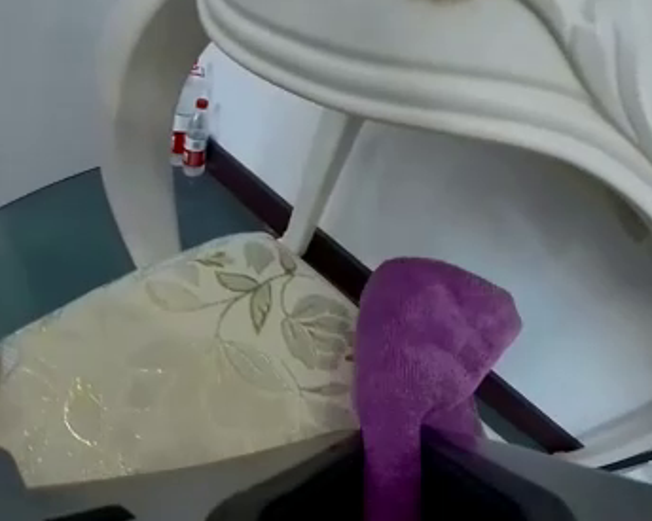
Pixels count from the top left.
please estimate depth for the white dresser seen at (580, 50)
In cm, please. Digits only.
4.7

Camera distance of the spot at pixel (470, 42)? In cm, please. Digits only.
6.2

How far apart are the white dresser seen at (580, 50) and the spot at pixel (306, 175) in real space, point to point? In cm, please. Digits only.
52.5

Along the viewing direction, how far away is the spot at pixel (306, 175)? In cm, please. Digits only.
55.1

Can you tell me which is farther away, the spot at pixel (453, 61) or the spot at pixel (201, 338)?
spot at pixel (201, 338)

How far back from the lens is the spot at pixel (620, 122)? In cm, please. Digits only.
4.9

Range to the spot at pixel (518, 177)? In cm, please. Digits only.
40.4

Guess how far the spot at pixel (586, 321) is from the lens. In cm, please. Digits only.
41.0

